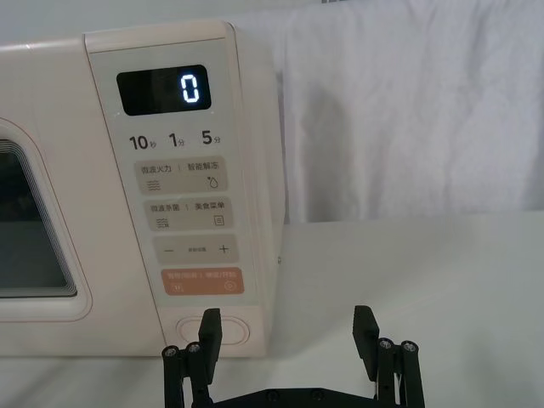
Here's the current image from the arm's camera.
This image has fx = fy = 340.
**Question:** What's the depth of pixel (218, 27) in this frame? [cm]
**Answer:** about 18.0 centimetres

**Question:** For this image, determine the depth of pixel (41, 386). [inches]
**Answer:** about 10.8 inches

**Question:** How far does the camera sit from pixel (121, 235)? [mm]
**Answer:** about 231 millimetres

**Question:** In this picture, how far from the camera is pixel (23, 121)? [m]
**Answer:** about 0.204 metres

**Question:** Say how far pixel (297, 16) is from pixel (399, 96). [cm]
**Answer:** about 19.1 centimetres

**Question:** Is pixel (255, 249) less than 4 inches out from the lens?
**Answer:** nope

